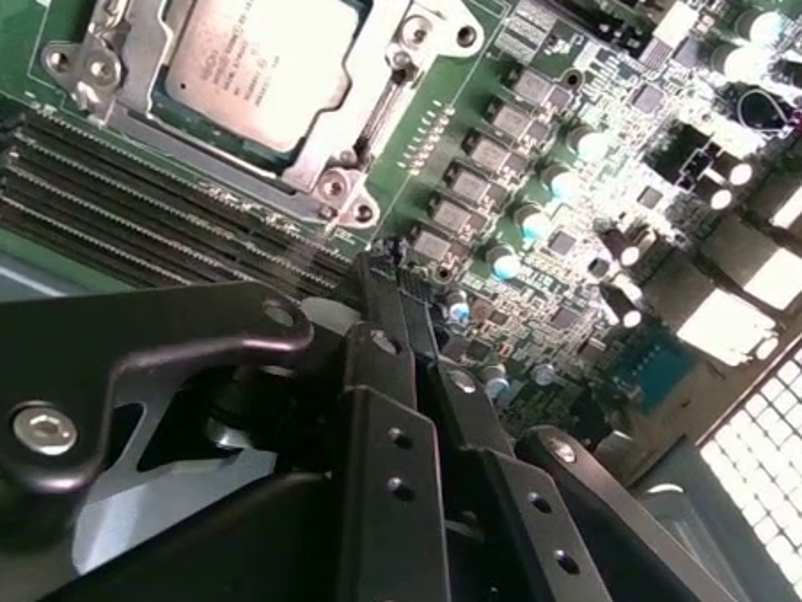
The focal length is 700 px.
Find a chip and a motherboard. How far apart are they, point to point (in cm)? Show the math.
Chip: pixel (263, 48), depth: about 18.0 cm
Motherboard: pixel (538, 107), depth: about 19.4 cm
Gap in the image plane: about 7.6 cm
Depth gap = 19.4 - 18.0 = 1.4 cm
Total distance = sqrt(gap in the image plane^2 + depth gap^2) = sqrt(7.6^2 + 1.4^2) = 7.7 cm
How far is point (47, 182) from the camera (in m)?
0.203
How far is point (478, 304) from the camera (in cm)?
22.3
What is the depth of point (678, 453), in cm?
21.3
